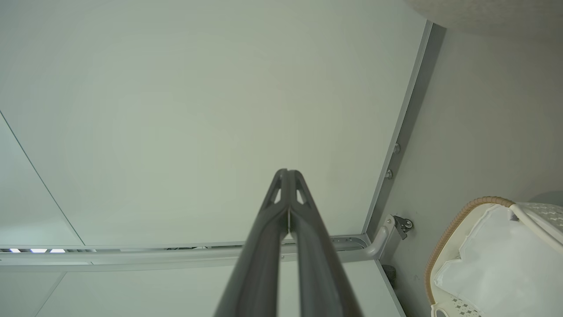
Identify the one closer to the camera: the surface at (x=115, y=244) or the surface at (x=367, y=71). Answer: surface at (x=367, y=71)
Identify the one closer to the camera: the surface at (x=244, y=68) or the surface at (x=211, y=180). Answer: surface at (x=244, y=68)
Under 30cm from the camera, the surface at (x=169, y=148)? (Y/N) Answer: N
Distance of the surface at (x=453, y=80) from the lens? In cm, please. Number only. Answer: 54.6
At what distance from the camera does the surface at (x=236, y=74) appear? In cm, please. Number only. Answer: 57.1
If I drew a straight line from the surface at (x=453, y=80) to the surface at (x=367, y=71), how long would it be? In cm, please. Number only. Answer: 21.6
